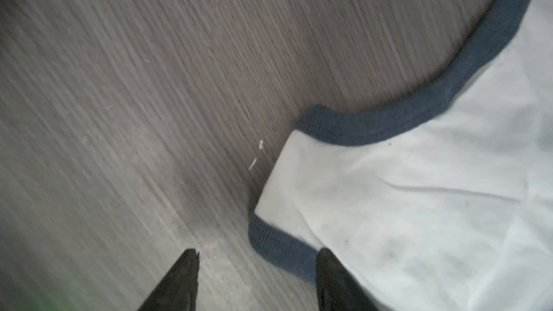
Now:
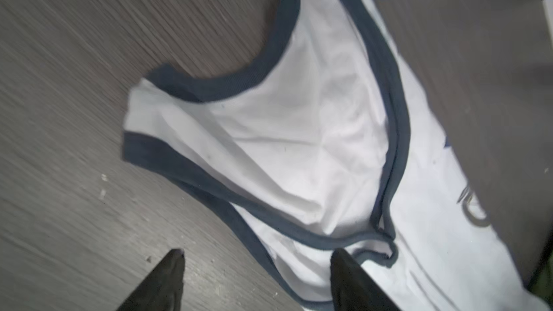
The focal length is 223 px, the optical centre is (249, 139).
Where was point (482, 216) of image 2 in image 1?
out of view
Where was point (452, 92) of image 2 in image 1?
out of view
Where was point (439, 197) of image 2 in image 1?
out of view
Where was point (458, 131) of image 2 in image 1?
out of view
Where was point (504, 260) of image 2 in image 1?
out of view
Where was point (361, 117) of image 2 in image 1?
out of view
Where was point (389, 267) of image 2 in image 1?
out of view
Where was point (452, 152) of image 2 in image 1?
out of view
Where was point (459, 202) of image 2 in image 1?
out of view
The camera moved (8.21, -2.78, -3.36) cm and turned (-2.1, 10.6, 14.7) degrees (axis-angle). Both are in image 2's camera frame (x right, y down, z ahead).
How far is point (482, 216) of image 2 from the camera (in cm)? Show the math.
Match in image 1: out of view, so can't triangulate
Estimated depth ≈ 32.2 cm
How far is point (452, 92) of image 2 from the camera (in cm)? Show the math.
Match in image 1: out of view, so can't triangulate
Estimated depth ≈ 27.2 cm
